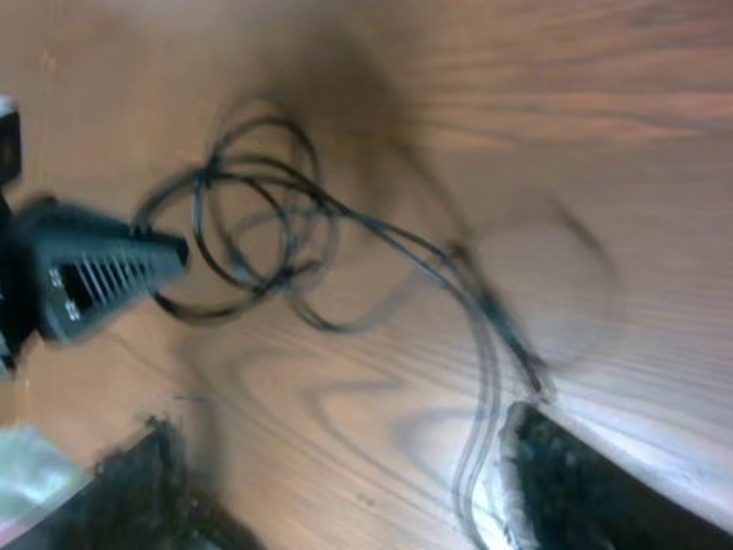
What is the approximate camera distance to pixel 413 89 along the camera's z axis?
1.280ft

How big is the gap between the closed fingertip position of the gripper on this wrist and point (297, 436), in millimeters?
383

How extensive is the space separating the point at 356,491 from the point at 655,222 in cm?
29.7

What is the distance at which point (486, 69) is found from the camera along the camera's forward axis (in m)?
0.355

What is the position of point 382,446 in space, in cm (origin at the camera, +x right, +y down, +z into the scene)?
(1.2, 13.7, 39.8)

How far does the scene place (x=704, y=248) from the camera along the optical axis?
0.911 ft

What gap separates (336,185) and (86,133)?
0.531m

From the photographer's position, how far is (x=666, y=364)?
28.6 cm

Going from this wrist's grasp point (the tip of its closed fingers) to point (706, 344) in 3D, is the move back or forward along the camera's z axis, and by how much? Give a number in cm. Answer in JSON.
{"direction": "forward", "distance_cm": 18.1}

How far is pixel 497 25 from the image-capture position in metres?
0.351

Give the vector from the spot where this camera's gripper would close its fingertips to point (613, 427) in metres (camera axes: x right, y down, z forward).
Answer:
(0.151, 0.055, 0.206)

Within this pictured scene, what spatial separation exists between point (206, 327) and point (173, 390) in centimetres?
10.2

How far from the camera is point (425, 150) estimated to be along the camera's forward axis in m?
0.382

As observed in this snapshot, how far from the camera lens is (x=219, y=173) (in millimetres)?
535

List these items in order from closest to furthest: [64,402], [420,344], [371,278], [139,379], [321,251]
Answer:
[420,344] → [371,278] → [321,251] → [139,379] → [64,402]

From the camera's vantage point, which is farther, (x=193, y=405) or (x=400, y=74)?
(x=193, y=405)

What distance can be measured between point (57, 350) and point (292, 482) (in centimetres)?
54.9

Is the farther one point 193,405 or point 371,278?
point 193,405

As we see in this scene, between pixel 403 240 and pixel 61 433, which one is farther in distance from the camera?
pixel 61 433

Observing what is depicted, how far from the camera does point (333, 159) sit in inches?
17.19

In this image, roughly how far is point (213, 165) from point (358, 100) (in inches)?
8.04

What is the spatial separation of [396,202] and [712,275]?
210mm

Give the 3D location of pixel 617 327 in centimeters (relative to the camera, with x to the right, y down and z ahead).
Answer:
(14.7, 3.1, 30.1)

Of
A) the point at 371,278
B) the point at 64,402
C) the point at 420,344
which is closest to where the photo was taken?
the point at 420,344

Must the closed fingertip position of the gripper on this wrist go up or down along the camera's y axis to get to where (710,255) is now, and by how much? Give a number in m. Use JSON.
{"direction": "up", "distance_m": 0.045}

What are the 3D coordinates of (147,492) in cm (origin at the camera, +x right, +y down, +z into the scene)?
(-3.7, 3.7, 8.1)

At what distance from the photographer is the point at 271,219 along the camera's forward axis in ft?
1.581
